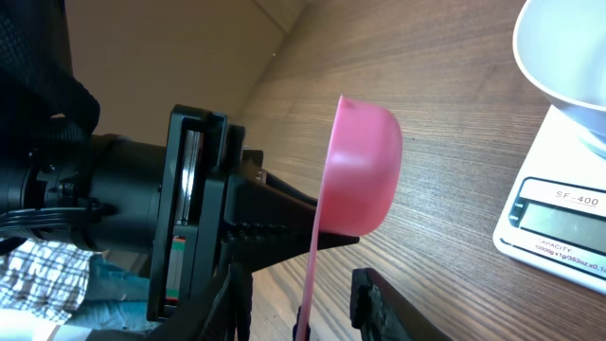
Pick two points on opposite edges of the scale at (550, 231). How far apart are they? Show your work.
Physical span ≈ 8.8 cm
Edge pixels: (546, 270), (593, 153)
Apparent span = √((593 − 546)² + (270 − 153)²) = 126 px
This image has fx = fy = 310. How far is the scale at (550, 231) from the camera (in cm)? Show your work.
Depth = focal length × physical span ÷ apparent span = 310 × 8.8 ÷ 126 = 21.7 cm
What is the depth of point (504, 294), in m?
0.23
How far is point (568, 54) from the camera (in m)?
0.22
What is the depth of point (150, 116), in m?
0.72
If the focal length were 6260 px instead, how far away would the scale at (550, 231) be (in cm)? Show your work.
Depth = focal length × physical span ÷ apparent span = 6260 × 8.8 ÷ 126 = 437.2 cm
